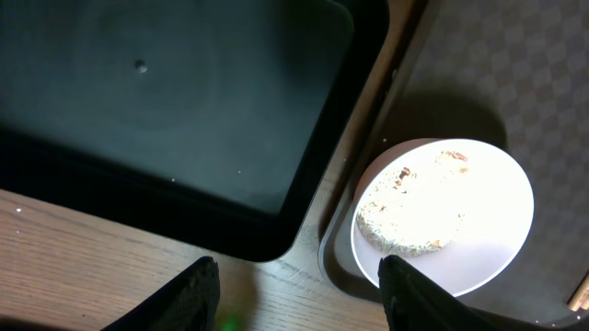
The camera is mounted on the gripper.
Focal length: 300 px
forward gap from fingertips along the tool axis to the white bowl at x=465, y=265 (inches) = 3.9
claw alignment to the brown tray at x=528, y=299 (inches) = 8.7 right; 6.5 down
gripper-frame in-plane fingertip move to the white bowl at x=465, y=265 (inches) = 5.1 right; 3.8 down
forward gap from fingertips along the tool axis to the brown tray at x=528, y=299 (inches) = 5.0
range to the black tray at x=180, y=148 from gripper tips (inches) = 6.2
